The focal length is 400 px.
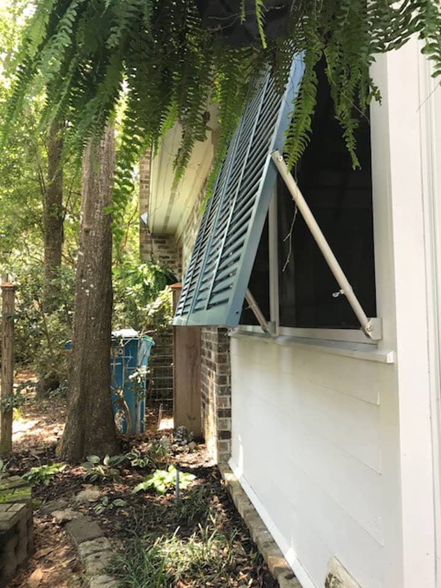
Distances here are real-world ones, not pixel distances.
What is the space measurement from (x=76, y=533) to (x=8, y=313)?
2683mm

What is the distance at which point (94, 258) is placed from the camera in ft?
14.4

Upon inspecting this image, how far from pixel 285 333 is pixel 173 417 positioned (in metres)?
3.06

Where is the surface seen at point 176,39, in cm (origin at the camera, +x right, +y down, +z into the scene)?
(-9, -55, 87)

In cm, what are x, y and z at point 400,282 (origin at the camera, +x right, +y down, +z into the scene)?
(63, -4, 140)

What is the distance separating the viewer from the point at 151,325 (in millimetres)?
5578

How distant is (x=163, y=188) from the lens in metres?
5.62

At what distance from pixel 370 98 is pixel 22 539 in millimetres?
3112

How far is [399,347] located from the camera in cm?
139

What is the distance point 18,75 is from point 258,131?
4.81ft

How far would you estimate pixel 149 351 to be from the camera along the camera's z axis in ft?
17.4

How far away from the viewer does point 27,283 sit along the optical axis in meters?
5.01

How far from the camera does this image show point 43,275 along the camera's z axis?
525 centimetres

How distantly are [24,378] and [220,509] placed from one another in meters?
5.63

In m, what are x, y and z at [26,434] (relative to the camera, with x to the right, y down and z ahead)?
(-2.54, 1.84, 5.28)

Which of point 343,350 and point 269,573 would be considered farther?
point 269,573

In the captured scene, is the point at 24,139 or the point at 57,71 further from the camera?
the point at 24,139

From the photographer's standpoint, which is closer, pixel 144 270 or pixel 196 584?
pixel 196 584

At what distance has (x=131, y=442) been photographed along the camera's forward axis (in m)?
4.66

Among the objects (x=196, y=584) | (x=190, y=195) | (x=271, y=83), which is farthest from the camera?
(x=190, y=195)

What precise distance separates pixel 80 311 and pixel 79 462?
1559 mm

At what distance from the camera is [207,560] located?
2.42m

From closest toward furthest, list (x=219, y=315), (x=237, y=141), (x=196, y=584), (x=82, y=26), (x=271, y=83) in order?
(x=82, y=26) < (x=271, y=83) < (x=219, y=315) < (x=196, y=584) < (x=237, y=141)
